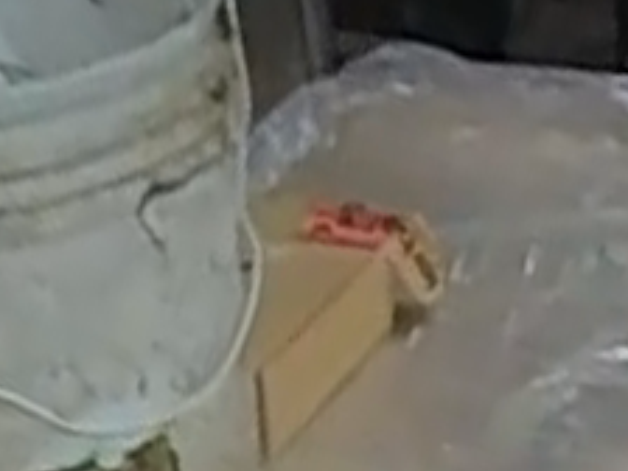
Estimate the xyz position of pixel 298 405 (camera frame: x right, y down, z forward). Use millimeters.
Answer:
(-13, 138, 1504)

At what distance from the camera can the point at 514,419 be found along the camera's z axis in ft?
4.23

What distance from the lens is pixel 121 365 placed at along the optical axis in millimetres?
1019

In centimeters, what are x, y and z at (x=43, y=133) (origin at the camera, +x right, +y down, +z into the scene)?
(-13.9, -5.2, 95.9)

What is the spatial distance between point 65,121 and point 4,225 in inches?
2.44

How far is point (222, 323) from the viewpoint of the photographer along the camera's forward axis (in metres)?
1.07

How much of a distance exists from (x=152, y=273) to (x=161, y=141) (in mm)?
74

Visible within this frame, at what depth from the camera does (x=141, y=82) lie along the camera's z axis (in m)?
0.95

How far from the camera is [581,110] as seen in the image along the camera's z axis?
169.1 centimetres

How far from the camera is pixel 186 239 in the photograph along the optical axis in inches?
39.96

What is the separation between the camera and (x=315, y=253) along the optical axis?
4.626 feet

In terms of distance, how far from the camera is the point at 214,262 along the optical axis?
1.05m

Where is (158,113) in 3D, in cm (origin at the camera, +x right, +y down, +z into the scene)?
(-8.1, -6.3, 97.0)

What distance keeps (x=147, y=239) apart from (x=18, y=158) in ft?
0.26

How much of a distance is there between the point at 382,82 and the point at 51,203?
0.88 meters

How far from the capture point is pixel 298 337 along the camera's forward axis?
146.8 cm

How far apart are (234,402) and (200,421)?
1.74 inches
